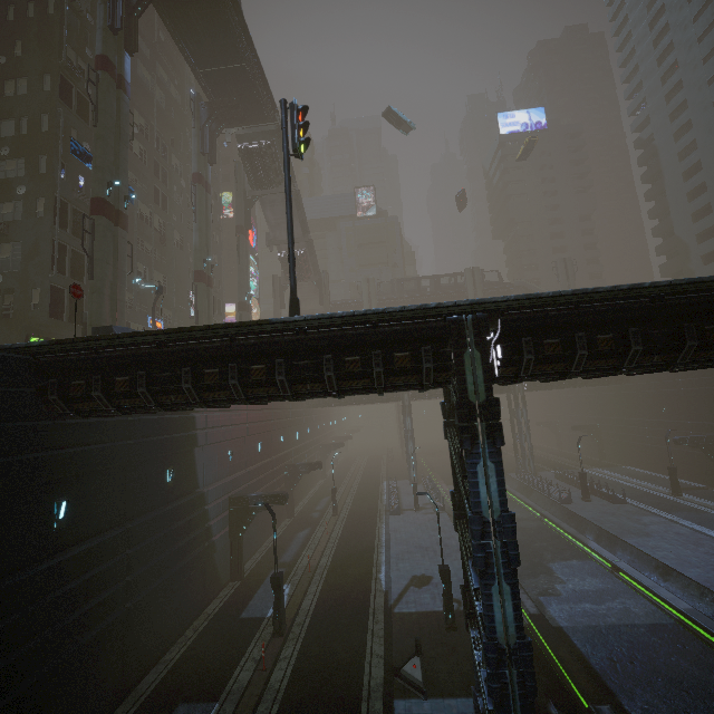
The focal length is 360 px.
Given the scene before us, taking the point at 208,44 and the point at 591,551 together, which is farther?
the point at 208,44

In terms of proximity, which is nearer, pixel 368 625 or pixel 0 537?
pixel 0 537

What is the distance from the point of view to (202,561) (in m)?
18.5

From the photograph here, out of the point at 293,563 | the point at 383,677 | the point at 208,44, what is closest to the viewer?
the point at 383,677

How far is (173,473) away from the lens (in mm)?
16891

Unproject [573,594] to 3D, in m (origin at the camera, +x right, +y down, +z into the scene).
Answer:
(11.70, 12.78, 19.25)

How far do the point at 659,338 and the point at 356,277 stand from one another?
6202cm

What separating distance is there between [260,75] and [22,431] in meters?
33.9

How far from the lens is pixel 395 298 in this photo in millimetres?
58625

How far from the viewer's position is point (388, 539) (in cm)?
2622

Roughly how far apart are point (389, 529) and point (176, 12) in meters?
41.1

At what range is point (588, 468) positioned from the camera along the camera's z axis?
44.9 m

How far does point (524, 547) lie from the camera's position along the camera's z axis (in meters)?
25.7

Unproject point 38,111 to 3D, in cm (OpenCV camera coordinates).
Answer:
(-2101, -1623, 2355)

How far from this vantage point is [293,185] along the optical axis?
4209cm

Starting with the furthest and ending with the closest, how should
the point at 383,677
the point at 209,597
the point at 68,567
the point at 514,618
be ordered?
1. the point at 209,597
2. the point at 383,677
3. the point at 68,567
4. the point at 514,618

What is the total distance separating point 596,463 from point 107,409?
2171 inches

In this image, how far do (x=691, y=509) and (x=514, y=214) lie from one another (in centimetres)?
6043

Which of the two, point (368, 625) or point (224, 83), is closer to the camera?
point (368, 625)

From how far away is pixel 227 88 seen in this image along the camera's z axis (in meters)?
31.3

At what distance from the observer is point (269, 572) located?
22219 millimetres

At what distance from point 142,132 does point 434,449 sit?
224 ft

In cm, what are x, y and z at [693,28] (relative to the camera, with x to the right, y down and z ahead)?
(4305, -4205, 4569)
